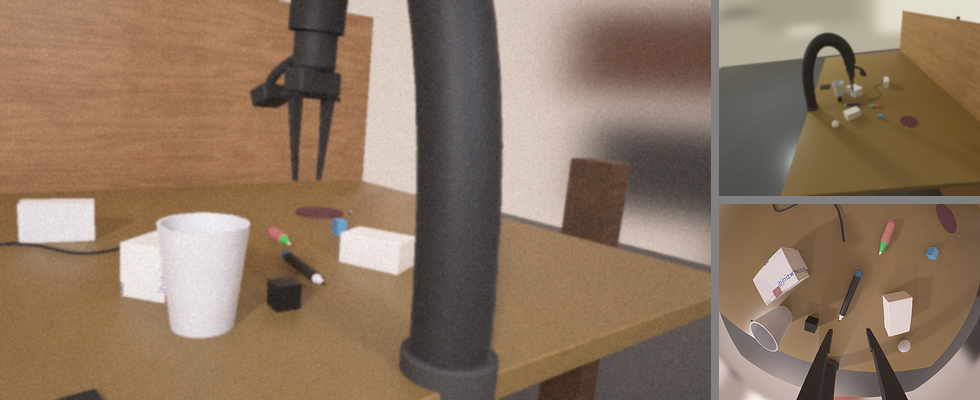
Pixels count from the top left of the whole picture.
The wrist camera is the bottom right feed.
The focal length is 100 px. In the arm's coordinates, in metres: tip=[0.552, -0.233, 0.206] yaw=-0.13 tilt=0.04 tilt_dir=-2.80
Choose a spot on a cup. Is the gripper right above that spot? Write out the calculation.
Cup: pixel (774, 326)
Spot straight below the gripper: (850, 296)
Gap right in the picture ≈ -0.166 m
Gap up in the picture ≈ -0.041 m
Picture right, in the arm's axes = (cos(yaw), sin(yaw)) = (cos(-0.13), sin(-0.13)) = (0.992, -0.130)
Picture up, in the arm's axes = (-sin(yaw), cos(yaw)) = (0.130, 0.992)
Move = gap right × picture right + gap up × picture up = -0.166 × (0.992, -0.130) + (-0.041) × (0.130, 0.992) = (-0.170, -0.019) m
Goal = tip + move = (0.552, -0.233) + (-0.170, -0.019) = (0.382, -0.252) m
Distance to move = √((-0.170)² + (-0.019)²) = 0.171 m
Lined up (within 0.02 m)? 0.171 ≥ 0.02, so no
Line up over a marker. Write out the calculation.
Marker: pixel (850, 293)
Spot straight below the gripper: (850, 296)
Gap right in the picture ≈ 0.000 m
Gap up in the picture ≈ 0.008 m
Picture right, in the arm's axes = (cos(yaw), sin(yaw)) = (cos(-0.13), sin(-0.13)) = (0.992, -0.130)
Picture up, in the arm's axes = (-sin(yaw), cos(yaw)) = (0.130, 0.992)
Move = gap right × picture right + gap up × picture up = 0.000 × (0.992, -0.130) + 0.008 × (0.130, 0.992) = (0.001, 0.008) m
Goal = tip + move = (0.552, -0.233) + (0.001, 0.008) = (0.553, -0.225) m
Distance to move = √(0.001² + 0.008²) = 0.008 m
Lined up already (within 0.02 m)? 0.008 < 0.02, so yes
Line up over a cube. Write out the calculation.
Cube: pixel (811, 324)
Spot straight below the gripper: (850, 296)
Gap right in the picture ≈ -0.098 m
Gap up in the picture ≈ -0.068 m
Picture right, in the arm's axes = (cos(yaw), sin(yaw)) = (cos(-0.13), sin(-0.13)) = (0.992, -0.130)
Picture up, in the arm's axes = (-sin(yaw), cos(yaw)) = (0.130, 0.992)
Move = gap right × picture right + gap up × picture up = -0.098 × (0.992, -0.130) + (-0.068) × (0.130, 0.992) = (-0.106, -0.055) m
Goal = tip + move = (0.552, -0.233) + (-0.106, -0.055) = (0.446, -0.288) m
Distance to move = √((-0.106)² + (-0.055)²) = 0.119 m
Lined up already (within 0.02 m)? 0.119 ≥ 0.02, so no
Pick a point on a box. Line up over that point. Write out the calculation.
Box: pixel (897, 312)
Spot straight below the gripper: (850, 296)
Gap right in the picture ≈ 0.102 m
Gap up in the picture ≈ -0.024 m
Picture right, in the arm's axes = (cos(yaw), sin(yaw)) = (cos(-0.13), sin(-0.13)) = (0.992, -0.130)
Picture up, in the arm's axes = (-sin(yaw), cos(yaw)) = (0.130, 0.992)
Move = gap right × picture right + gap up × picture up = 0.102 × (0.992, -0.130) + (-0.024) × (0.130, 0.992) = (0.098, -0.037) m
Goal = tip + move = (0.552, -0.233) + (0.098, -0.037) = (0.650, -0.270) m
Distance to move = √(0.098² + (-0.037)²) = 0.105 m
Lined up already (within 0.02 m)? 0.105 ≥ 0.02, so no
